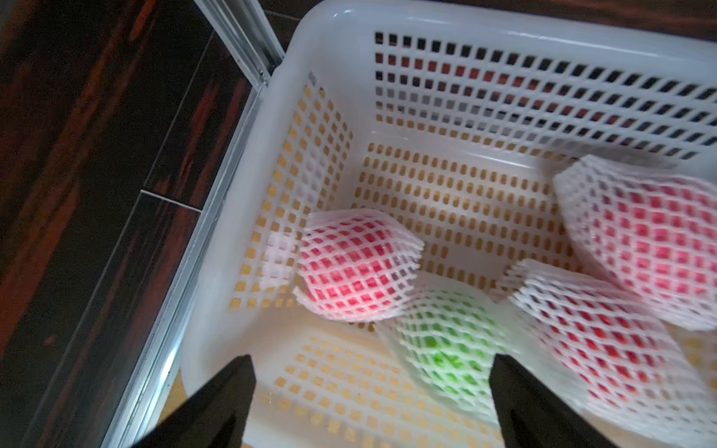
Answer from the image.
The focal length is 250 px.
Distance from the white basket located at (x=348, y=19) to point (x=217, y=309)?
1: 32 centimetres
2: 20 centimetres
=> 2
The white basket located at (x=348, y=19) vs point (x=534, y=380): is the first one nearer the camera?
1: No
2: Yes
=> 1
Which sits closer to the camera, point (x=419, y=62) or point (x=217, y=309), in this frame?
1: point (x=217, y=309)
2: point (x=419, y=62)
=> 1
